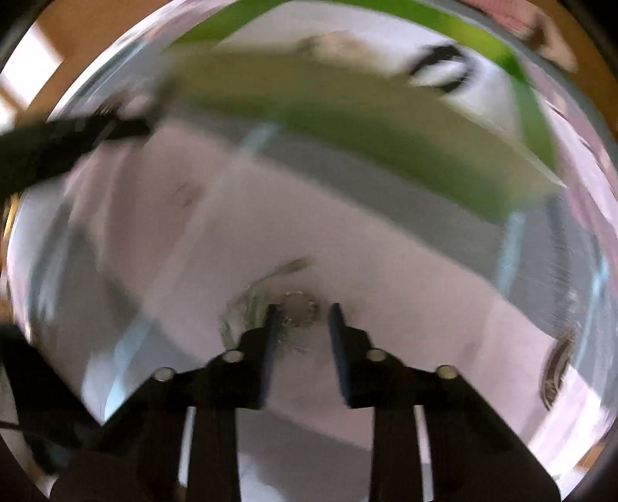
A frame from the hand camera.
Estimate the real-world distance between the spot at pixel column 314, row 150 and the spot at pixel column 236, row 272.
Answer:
Somewhere around 0.095 metres.
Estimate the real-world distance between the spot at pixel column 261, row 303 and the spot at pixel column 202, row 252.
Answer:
Somewhere around 0.050 metres.
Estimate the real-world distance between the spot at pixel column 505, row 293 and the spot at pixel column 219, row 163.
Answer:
Somewhere around 0.226 metres.
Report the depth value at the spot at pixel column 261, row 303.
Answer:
Around 0.131 metres.
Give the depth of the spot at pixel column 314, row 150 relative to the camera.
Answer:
Estimated at 0.152 metres.
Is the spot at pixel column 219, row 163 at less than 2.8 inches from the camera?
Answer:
No
